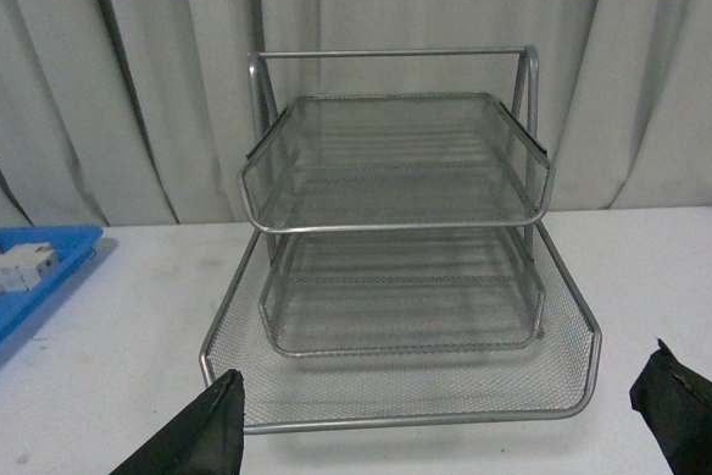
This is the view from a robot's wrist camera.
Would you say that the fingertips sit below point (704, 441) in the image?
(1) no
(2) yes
(1) no
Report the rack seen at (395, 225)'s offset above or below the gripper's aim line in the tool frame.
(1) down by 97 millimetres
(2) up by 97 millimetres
(1) down by 97 millimetres
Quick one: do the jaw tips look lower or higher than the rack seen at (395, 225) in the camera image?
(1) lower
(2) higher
(1) lower
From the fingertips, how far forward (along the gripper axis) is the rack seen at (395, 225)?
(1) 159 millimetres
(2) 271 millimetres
(2) 271 millimetres
